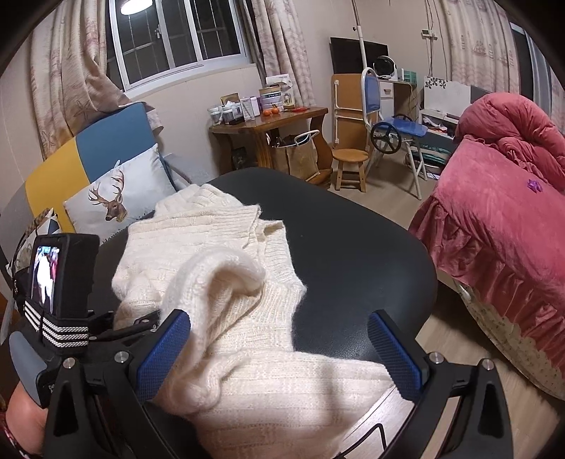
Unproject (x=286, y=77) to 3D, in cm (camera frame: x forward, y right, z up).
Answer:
(114.1, 5.5, 114.4)

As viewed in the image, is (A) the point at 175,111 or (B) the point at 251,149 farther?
(B) the point at 251,149

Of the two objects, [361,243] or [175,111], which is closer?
[361,243]

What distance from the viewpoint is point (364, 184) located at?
140.9cm

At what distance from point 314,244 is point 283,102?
1.323m

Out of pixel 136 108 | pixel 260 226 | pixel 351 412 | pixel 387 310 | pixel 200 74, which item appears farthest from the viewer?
pixel 200 74

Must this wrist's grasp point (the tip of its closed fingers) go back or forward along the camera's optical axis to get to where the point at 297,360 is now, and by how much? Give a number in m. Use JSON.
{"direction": "forward", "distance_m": 0.056}

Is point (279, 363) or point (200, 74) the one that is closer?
point (279, 363)

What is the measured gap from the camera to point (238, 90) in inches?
50.11

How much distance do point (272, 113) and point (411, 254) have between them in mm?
1204

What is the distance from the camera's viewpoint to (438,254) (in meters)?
0.576

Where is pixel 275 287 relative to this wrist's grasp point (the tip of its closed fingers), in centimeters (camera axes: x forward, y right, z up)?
(13.3, -0.5, -1.4)

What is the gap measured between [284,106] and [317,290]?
1365mm

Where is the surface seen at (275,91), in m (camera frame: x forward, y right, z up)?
(1.129, -0.020, 0.982)

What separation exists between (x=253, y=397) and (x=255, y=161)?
144.5 centimetres

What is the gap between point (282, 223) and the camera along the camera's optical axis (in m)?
0.356

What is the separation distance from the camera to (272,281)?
270 millimetres

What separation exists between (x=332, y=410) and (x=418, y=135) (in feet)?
4.817

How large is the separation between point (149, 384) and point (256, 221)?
1.025 feet

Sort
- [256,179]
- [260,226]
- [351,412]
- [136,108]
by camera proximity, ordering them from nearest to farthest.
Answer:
[351,412]
[260,226]
[256,179]
[136,108]

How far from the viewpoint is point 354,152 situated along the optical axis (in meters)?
1.452

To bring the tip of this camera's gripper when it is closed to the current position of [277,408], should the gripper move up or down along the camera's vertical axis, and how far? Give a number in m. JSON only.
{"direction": "down", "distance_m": 0.100}

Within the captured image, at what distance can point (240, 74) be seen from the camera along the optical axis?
121.9 centimetres

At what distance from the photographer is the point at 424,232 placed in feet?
1.996

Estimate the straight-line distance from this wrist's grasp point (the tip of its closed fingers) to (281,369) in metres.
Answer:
0.090

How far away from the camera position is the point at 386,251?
279 millimetres

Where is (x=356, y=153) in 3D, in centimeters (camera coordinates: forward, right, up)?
(143.7, 58.0, 68.7)
